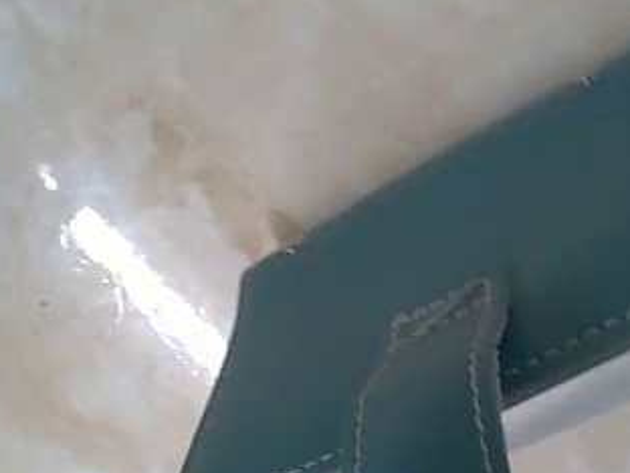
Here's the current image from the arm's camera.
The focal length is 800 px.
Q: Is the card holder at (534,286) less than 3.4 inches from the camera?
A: No
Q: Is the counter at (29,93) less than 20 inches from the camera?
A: Yes
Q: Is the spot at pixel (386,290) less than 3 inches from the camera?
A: No
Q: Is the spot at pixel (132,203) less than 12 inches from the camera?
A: Yes
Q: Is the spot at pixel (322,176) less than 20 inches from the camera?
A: Yes
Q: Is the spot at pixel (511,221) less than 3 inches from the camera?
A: No
